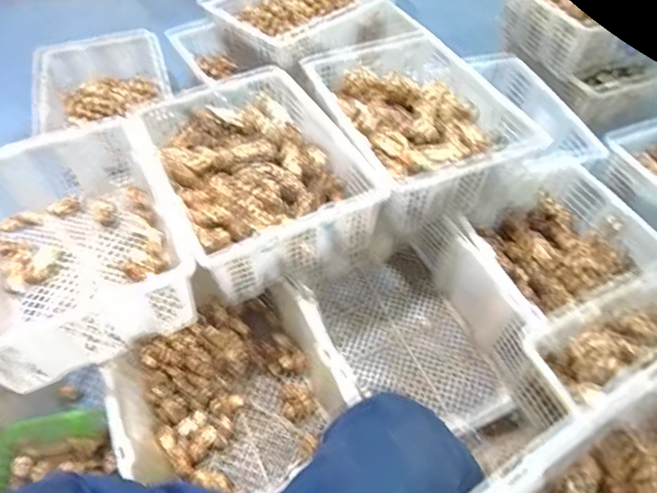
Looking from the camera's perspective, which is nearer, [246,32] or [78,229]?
[78,229]

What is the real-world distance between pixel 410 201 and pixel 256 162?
32.0 cm

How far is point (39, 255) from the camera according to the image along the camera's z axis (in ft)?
2.863

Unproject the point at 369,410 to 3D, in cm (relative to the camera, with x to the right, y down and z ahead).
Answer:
(4.1, 16.4, 45.2)

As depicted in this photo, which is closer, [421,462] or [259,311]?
[421,462]

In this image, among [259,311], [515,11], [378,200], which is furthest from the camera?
[515,11]

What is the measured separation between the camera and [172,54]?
1670mm

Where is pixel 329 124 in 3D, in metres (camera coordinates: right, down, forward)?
(0.003, -0.281, 1.038)

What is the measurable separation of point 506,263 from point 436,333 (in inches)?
8.34

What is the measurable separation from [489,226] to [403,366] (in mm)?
401

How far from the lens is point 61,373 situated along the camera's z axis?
74.2cm

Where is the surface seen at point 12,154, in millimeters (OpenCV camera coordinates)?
(-615, -179, 879)

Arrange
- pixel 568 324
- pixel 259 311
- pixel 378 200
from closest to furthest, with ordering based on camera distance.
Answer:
pixel 568 324, pixel 378 200, pixel 259 311

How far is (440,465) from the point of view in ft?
1.323

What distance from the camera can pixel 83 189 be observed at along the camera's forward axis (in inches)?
39.45

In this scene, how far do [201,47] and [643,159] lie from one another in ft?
4.352

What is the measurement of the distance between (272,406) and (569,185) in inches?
33.99

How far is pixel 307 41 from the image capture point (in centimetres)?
115.1

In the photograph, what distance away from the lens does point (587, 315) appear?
0.648m

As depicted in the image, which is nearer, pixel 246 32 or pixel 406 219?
pixel 406 219

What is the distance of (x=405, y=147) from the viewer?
960 mm

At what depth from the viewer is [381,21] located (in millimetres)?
1304

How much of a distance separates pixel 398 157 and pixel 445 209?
0.477 feet
